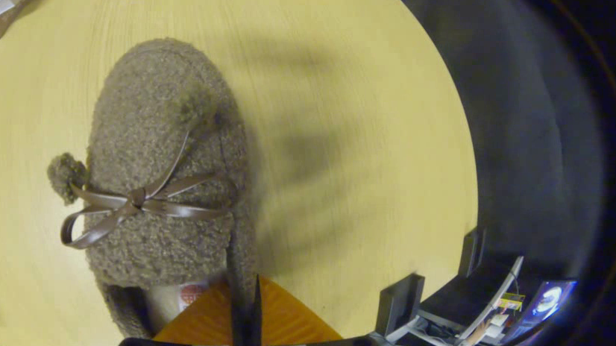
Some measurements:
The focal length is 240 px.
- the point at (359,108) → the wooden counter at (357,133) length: 2.9 centimetres
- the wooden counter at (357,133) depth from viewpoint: 21.3 centimetres
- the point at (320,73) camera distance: 20.4 centimetres
